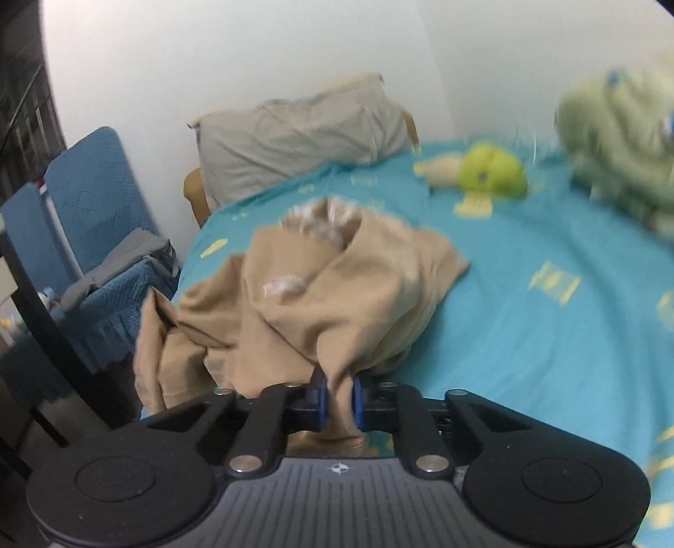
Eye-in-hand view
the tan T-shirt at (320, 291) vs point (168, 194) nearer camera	the tan T-shirt at (320, 291)
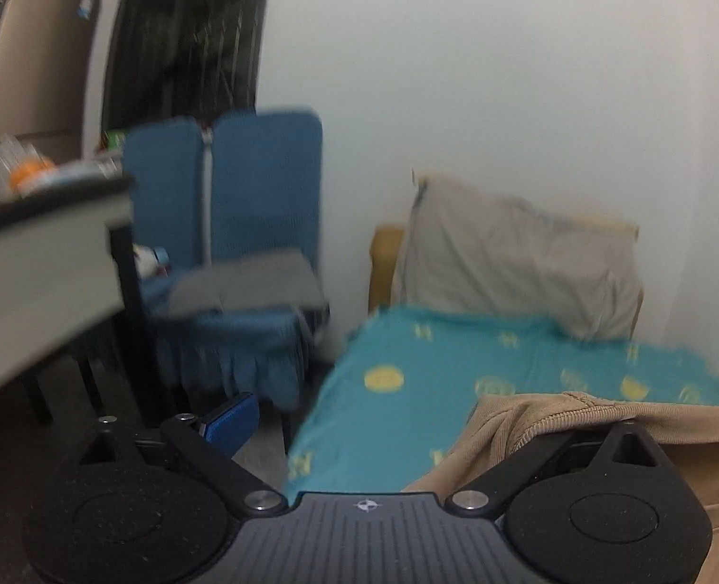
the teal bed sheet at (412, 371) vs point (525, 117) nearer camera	the teal bed sheet at (412, 371)
